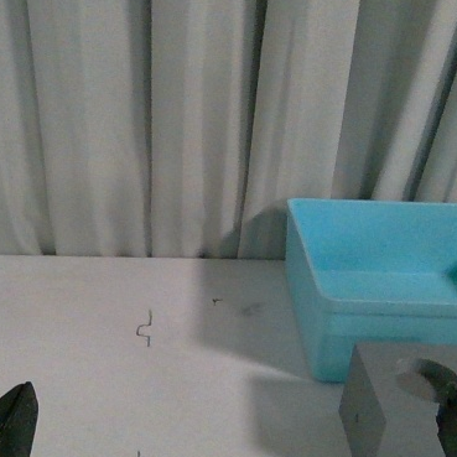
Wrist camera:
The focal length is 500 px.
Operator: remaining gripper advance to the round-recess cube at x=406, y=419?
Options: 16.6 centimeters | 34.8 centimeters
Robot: 16.6 centimeters
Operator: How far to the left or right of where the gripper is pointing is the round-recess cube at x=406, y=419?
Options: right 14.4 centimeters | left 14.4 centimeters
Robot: right 14.4 centimeters
